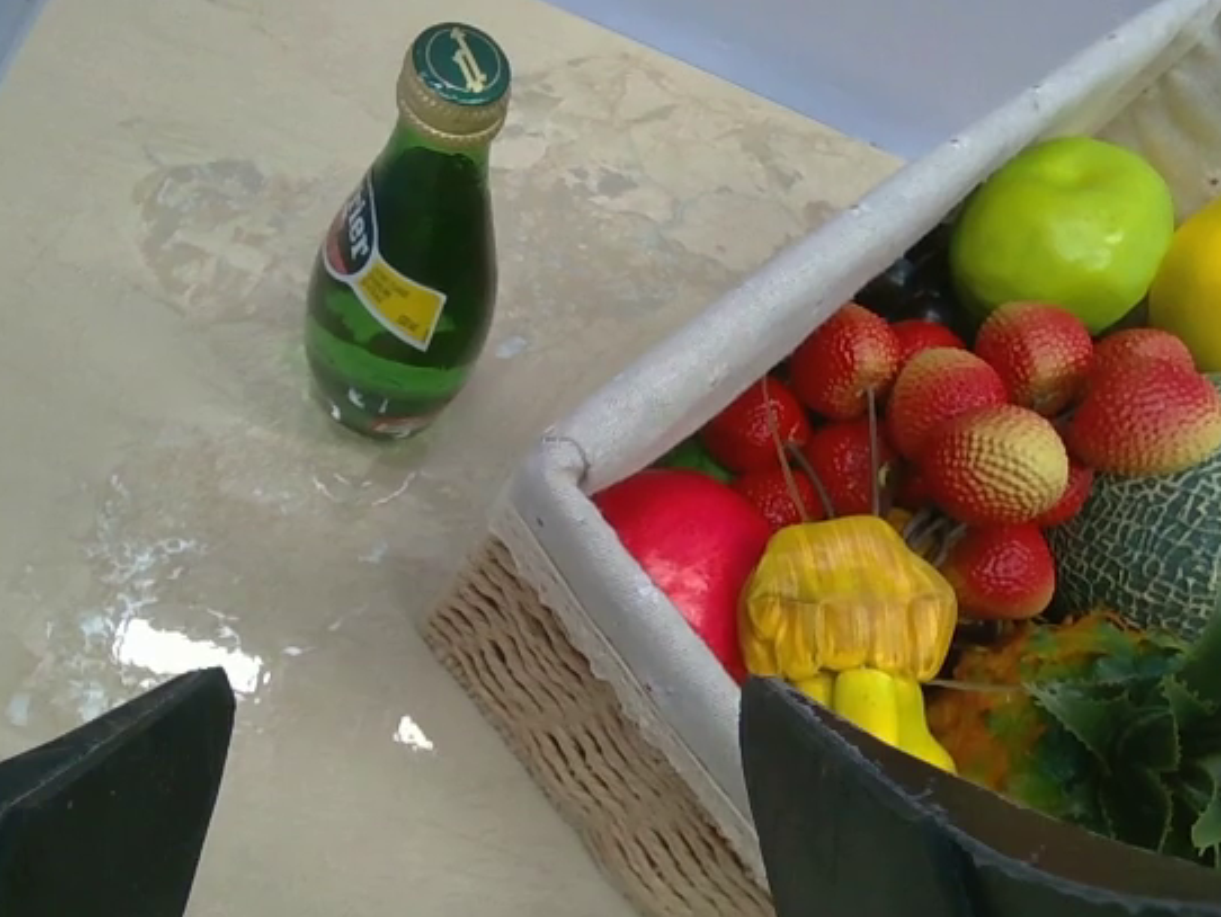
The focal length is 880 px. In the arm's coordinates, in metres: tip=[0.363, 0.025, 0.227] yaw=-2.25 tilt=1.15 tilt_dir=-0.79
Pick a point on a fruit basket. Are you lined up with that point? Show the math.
Fruit basket: pixel (634, 764)
Where the gripper would land if lowered vertically: (373, 760)
Error right in the image: about 0.067 m
Error up in the image: about -0.006 m
Image right, in the arm's axes = (cos(yaw), sin(yaw)) = (cos(-2.25), sin(-2.25)) = (-0.628, -0.778)
Image up, in the arm's axes = (-sin(yaw), cos(yaw)) = (0.778, -0.628)
Move = error right * image right + error up * image up = 0.067 * (-0.628, -0.778) + (-0.006) * (0.778, -0.628) = (-0.047, -0.048) m
Target = tip + move = (0.363, 0.025) + (-0.047, -0.048) = (0.316, -0.023) m
Length of the move = sqrt((-0.047)^2 + (-0.048)^2) = 0.067 m
Lined up (within 0.02 m)? 0.067 >= 0.02, so no
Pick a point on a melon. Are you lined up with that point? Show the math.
Melon: pixel (1150, 548)
Where the gripper would land if lowered vertically: (373, 760)
Error right in the image: about 0.249 m
Error up in the image: about 0.065 m
Image right, in the arm's axes = (cos(yaw), sin(yaw)) = (cos(-2.25), sin(-2.25)) = (-0.628, -0.778)
Image up, in the arm's axes = (-sin(yaw), cos(yaw)) = (0.778, -0.628)
Move = error right * image right + error up * image up = 0.249 * (-0.628, -0.778) + 0.065 * (0.778, -0.628) = (-0.106, -0.235) m
Target = tip + move = (0.363, 0.025) + (-0.106, -0.235) = (0.257, -0.210) m
Length of the move = sqrt((-0.106)^2 + (-0.235)^2) = 0.258 m
Lined up (within 0.02 m)? 0.258 >= 0.02, so no
